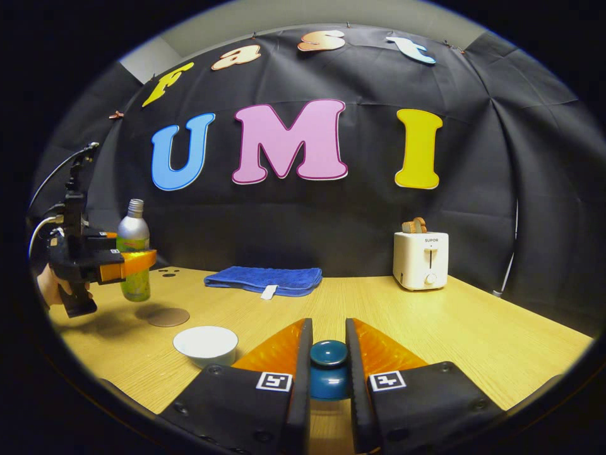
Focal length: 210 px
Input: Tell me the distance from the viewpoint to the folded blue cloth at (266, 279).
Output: Approx. 60.6 cm.
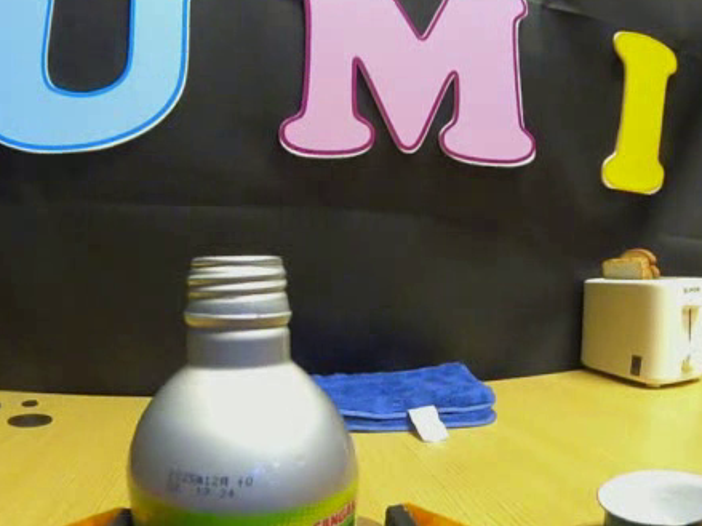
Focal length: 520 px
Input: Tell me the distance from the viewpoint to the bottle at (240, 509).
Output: Approx. 9.5 cm.
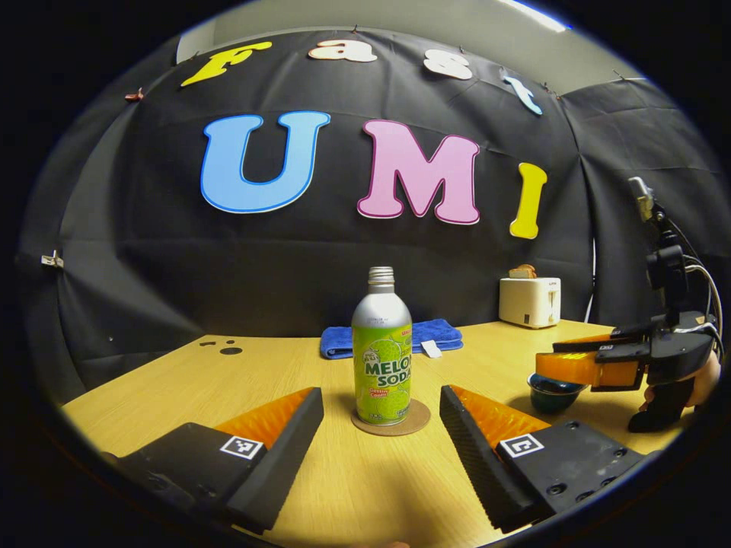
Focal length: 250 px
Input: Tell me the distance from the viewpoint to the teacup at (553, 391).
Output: Approx. 17.1 cm.
